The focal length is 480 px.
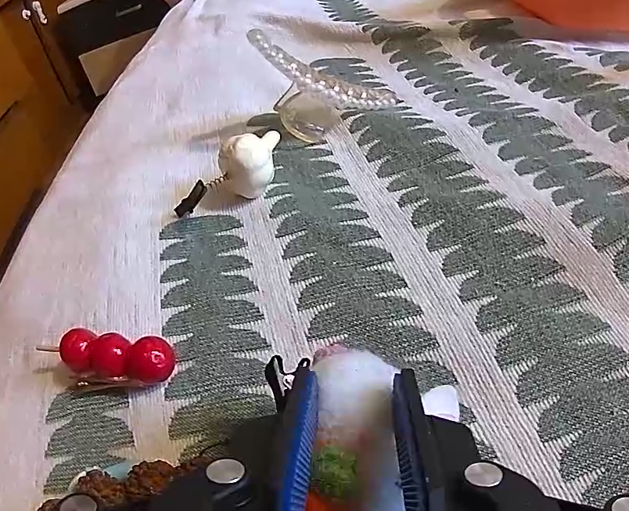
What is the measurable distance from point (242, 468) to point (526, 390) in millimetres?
116

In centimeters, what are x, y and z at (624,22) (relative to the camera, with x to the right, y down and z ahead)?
(24.7, -19.1, 29.9)

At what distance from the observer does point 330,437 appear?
0.11 m

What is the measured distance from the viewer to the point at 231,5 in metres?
0.56

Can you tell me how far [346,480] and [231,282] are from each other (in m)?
0.13

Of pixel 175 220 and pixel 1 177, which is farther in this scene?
pixel 1 177

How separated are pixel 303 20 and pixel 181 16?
32.4 cm

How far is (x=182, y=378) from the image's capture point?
18.5 centimetres

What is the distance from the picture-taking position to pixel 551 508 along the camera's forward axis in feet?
0.20

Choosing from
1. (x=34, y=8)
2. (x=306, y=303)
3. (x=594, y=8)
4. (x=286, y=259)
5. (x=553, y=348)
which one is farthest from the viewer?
(x=34, y=8)

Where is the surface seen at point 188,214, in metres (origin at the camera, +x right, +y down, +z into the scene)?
(-0.071, -0.023, 0.265)

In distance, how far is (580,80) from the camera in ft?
0.89

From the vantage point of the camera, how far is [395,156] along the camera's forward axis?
0.27m

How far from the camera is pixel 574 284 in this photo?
0.17 meters

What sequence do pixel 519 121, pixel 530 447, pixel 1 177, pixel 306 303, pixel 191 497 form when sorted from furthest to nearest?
pixel 1 177 → pixel 519 121 → pixel 306 303 → pixel 530 447 → pixel 191 497

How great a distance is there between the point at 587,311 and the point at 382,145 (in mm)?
154

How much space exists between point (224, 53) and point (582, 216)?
358 mm

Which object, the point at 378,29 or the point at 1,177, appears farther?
the point at 1,177

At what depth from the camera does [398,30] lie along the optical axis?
37.1 centimetres

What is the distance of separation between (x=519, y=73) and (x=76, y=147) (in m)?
0.39

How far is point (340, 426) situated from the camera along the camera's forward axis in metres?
0.11

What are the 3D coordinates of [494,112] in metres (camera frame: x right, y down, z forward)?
(0.107, -0.087, 0.269)

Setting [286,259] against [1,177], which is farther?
[1,177]
